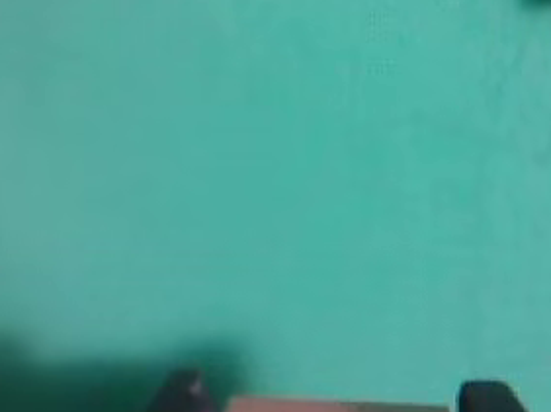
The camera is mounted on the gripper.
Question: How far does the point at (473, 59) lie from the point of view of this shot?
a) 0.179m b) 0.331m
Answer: a

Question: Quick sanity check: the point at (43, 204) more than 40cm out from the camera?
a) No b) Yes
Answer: a

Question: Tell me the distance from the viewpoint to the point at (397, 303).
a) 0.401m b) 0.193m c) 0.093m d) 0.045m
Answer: b

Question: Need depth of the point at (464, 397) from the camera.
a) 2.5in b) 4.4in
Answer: b

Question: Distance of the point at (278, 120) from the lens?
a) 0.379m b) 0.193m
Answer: b

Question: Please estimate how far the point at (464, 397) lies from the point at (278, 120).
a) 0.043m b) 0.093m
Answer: b

